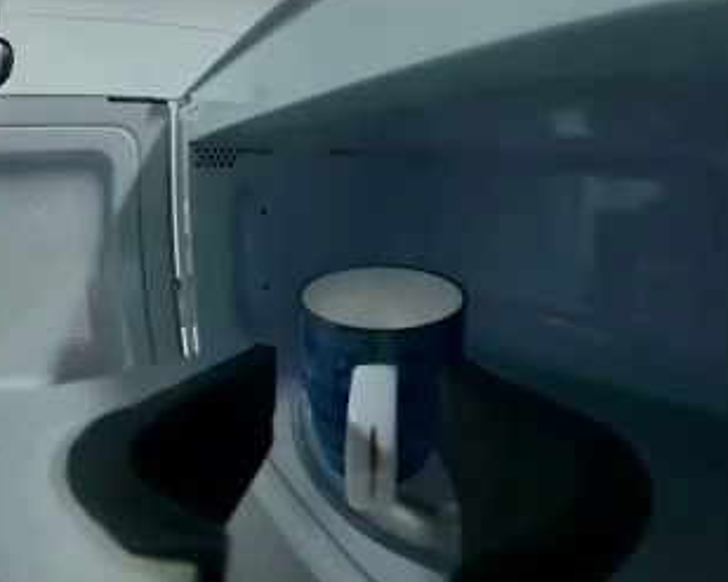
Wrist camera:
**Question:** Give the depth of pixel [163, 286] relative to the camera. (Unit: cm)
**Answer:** The distance between the lens and pixel [163, 286] is 26.1 centimetres.

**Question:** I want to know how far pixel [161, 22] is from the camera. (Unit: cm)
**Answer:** In camera coordinates, pixel [161, 22] has a depth of 206.6 centimetres.

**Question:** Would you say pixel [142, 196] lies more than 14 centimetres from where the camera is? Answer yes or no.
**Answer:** yes

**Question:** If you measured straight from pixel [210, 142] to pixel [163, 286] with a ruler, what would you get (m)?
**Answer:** As the crow flies, pixel [210, 142] to pixel [163, 286] is 0.119 metres.

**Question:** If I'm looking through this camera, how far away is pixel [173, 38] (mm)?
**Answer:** Seen from the camera, pixel [173, 38] lies at a depth of 2176 millimetres.

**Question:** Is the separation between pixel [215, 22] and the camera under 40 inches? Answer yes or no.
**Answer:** no

